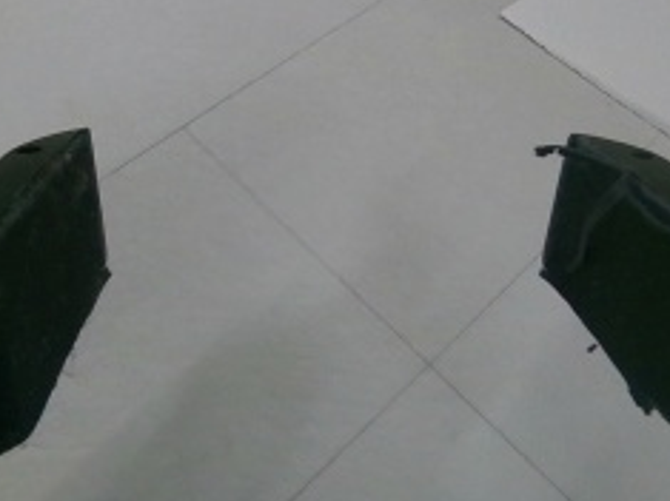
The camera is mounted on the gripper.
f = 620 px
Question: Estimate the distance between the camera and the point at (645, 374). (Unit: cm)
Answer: about 8.9 cm

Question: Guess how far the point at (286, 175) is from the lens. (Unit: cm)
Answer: about 16.6 cm

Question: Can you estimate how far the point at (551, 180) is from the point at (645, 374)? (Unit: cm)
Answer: about 9.4 cm

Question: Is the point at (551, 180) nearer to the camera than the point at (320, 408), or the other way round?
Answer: the point at (320, 408)

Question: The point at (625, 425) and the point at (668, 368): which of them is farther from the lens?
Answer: the point at (625, 425)

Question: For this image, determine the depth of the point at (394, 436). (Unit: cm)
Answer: about 13.6 cm

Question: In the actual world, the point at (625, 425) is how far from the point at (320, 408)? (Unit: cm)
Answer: about 6.7 cm

